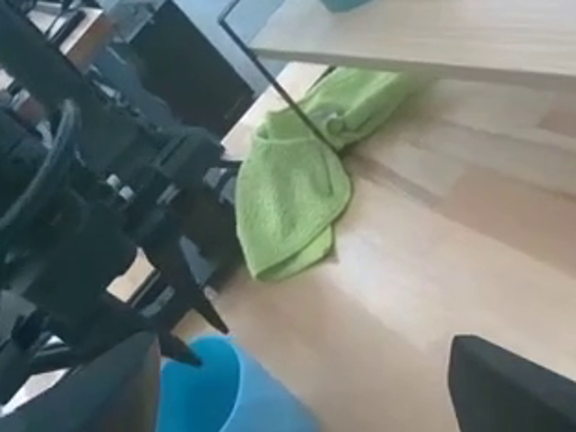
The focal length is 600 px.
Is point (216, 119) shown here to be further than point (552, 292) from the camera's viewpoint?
Yes

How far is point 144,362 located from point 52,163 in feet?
0.690

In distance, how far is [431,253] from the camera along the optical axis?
17.86 inches

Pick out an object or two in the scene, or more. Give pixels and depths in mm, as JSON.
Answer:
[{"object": "lime-green cloth", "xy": [292, 189], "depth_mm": 550}]

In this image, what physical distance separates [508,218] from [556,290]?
0.238 feet

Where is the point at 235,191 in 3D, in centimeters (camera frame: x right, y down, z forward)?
(-5.2, -2.4, 59.3)

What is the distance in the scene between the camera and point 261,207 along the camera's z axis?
55.3 centimetres

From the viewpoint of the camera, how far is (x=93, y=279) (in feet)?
0.954

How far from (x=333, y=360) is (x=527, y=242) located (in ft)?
0.527

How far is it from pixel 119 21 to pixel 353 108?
208.3 cm

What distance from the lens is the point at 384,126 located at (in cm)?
58.4

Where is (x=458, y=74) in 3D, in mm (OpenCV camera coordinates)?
(91, -75, 331)

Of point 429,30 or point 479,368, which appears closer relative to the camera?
point 479,368

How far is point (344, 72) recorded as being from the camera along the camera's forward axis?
60.6cm

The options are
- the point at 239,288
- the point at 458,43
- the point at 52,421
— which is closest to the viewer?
the point at 52,421

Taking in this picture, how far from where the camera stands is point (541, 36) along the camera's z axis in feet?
0.985

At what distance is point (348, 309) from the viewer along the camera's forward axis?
18.53 inches

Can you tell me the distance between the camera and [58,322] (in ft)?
0.980
